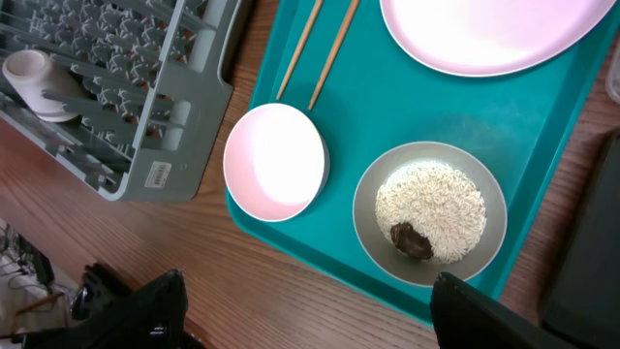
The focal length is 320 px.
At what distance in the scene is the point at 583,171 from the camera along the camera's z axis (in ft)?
0.824

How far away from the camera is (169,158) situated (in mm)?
362

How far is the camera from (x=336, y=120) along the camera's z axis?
339 mm

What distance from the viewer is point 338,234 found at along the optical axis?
338mm

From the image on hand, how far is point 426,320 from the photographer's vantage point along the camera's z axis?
287 mm

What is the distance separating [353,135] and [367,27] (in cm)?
11.2

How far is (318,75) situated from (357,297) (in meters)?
0.244

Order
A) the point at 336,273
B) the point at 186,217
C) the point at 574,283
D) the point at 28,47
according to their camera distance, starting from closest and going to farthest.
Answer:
the point at 574,283 < the point at 336,273 < the point at 186,217 < the point at 28,47

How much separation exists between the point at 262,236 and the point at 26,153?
22.47 inches

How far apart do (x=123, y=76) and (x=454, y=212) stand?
483mm

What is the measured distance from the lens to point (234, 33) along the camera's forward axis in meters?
0.378

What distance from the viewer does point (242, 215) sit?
380mm

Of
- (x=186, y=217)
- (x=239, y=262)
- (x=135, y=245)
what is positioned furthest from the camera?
(x=135, y=245)

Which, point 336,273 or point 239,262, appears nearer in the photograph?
point 336,273

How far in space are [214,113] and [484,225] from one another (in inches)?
12.53

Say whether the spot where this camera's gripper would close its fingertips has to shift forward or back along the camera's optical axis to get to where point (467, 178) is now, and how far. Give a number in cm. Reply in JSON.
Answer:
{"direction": "forward", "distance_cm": 18.1}

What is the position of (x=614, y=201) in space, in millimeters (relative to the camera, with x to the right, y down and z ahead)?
(236, 21, 239)

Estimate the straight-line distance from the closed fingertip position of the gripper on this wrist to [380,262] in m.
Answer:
0.195

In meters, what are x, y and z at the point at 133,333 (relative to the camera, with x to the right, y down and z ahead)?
(-0.038, 0.035, 0.068)

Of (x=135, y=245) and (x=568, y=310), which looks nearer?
(x=568, y=310)

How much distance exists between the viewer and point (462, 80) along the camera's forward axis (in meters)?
0.287

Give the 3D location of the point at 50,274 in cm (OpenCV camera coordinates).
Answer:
(-168.5, 66.7, 204.5)

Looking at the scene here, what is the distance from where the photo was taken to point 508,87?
27.2 cm

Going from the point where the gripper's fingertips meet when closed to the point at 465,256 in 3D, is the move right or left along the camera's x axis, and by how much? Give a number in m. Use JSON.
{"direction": "right", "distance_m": 0.136}

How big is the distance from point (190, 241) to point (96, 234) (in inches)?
8.25

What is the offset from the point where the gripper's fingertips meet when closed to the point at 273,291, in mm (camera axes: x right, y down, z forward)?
(-40, 106, 280)
